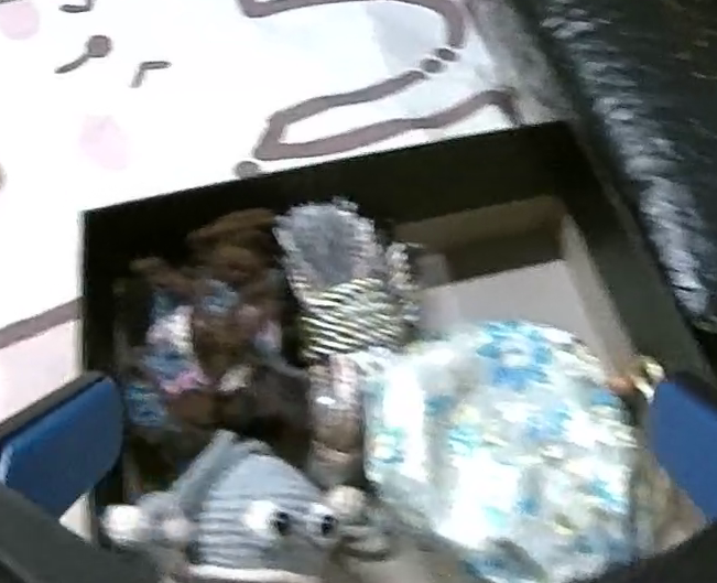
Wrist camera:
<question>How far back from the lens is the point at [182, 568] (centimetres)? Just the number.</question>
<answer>24.8</answer>
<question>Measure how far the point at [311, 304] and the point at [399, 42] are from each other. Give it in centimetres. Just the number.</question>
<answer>20.3</answer>
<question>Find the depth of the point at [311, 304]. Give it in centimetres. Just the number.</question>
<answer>29.9</answer>
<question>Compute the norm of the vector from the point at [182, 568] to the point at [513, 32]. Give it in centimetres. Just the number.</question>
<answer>27.0</answer>
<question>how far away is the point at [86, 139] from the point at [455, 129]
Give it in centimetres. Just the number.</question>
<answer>19.3</answer>
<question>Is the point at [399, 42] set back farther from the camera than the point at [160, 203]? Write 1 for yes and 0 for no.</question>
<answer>1</answer>
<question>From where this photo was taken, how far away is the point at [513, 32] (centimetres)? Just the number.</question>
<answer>36.3</answer>
